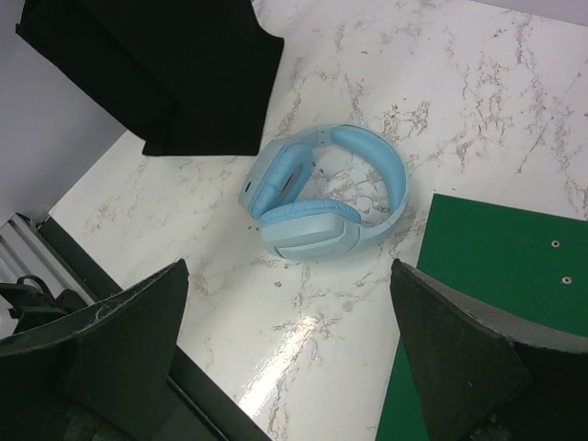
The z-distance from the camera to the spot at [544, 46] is 20 inches.
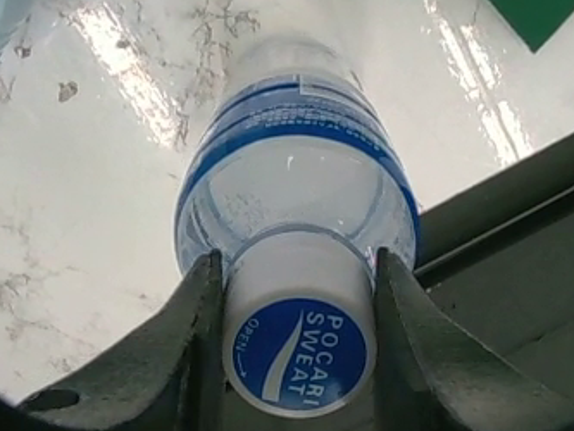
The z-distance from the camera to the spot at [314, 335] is 5 inches.
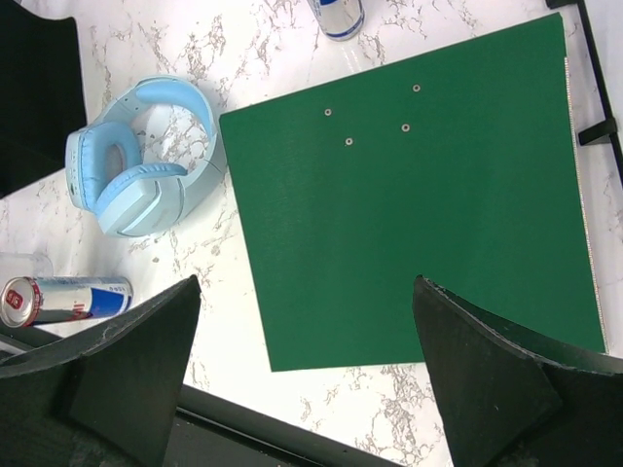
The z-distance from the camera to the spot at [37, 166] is 22 inches.
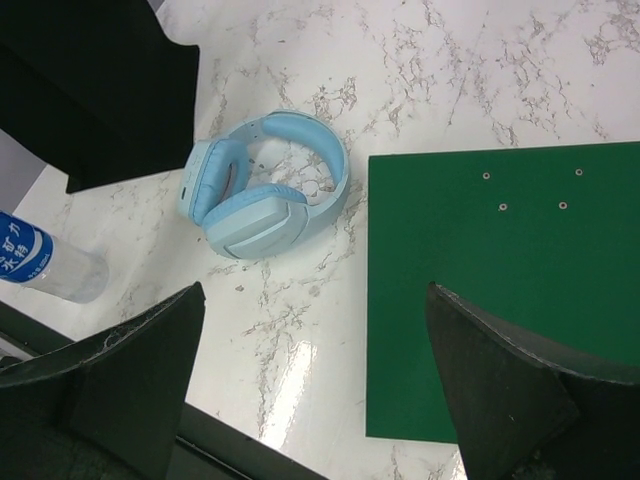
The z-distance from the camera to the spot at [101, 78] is 18 inches.
